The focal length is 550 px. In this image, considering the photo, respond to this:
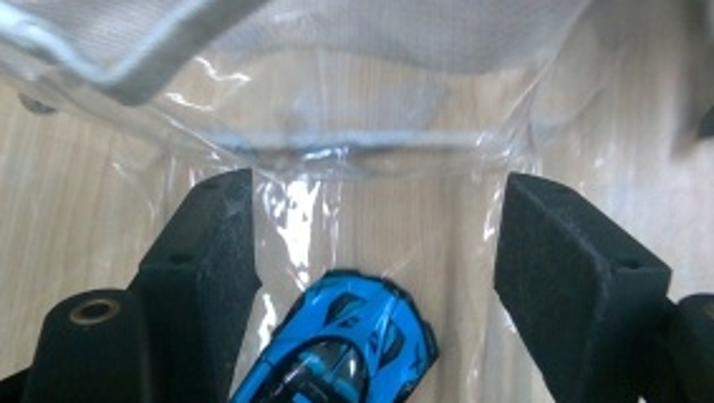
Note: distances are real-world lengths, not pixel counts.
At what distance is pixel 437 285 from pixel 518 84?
0.365ft

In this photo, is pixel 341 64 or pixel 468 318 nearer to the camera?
pixel 468 318

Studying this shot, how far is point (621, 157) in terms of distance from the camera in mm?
269

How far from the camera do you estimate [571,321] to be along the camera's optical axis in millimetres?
83

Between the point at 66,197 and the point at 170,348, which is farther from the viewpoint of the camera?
the point at 66,197

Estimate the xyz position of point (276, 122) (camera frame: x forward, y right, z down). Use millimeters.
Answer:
(305, -46, -45)

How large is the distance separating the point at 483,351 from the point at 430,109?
125 millimetres

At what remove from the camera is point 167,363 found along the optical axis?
3.04 inches

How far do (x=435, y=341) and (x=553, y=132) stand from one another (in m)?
0.119

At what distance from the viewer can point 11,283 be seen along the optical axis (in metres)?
0.316

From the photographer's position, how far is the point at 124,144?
0.320m

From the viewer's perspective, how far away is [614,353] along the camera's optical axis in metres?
0.078

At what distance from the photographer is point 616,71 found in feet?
0.909

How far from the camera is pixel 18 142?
1.098 ft

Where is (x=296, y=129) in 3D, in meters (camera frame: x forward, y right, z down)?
(0.302, -0.034, -0.040)

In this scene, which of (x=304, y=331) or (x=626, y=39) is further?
(x=626, y=39)

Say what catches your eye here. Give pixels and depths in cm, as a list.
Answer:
- car (324, 396): 24.5 cm

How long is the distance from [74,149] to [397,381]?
235 millimetres
